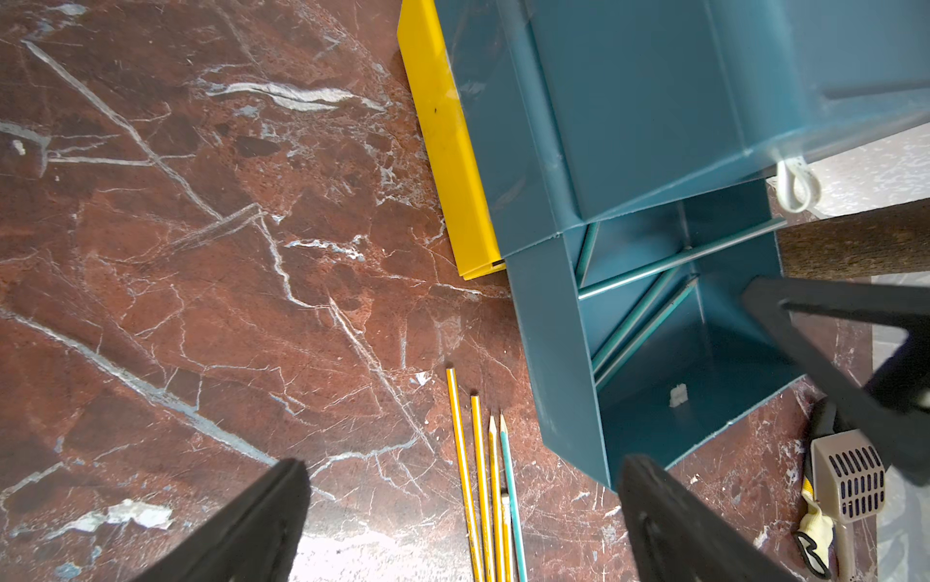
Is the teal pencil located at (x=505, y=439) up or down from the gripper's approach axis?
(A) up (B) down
(B) down
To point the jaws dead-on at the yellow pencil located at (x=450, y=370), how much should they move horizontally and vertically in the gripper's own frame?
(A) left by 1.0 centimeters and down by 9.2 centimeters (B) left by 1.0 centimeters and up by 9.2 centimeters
(A) left by 1.0 centimeters and down by 9.2 centimeters
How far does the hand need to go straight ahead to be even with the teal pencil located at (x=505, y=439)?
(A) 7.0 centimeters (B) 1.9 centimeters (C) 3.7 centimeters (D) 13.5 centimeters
(D) 13.5 centimeters
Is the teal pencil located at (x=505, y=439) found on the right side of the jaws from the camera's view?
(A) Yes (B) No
(A) Yes
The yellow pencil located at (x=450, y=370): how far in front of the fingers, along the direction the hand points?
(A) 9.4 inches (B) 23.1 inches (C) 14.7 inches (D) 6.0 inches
(D) 6.0 inches
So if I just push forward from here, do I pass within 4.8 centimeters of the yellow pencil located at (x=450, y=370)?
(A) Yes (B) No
(B) No
